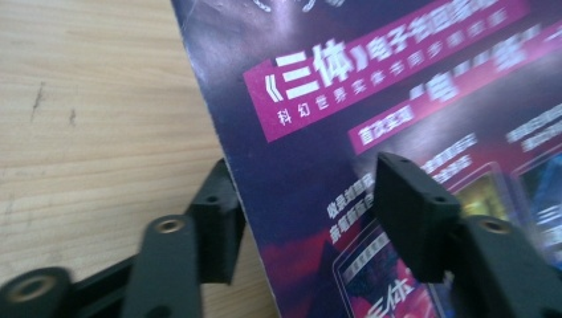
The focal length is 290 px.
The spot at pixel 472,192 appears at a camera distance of 129 mm.
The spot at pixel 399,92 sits 124 mm from the camera.
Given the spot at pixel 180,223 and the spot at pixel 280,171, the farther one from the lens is the spot at pixel 280,171.
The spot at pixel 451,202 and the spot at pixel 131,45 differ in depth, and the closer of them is the spot at pixel 451,202.
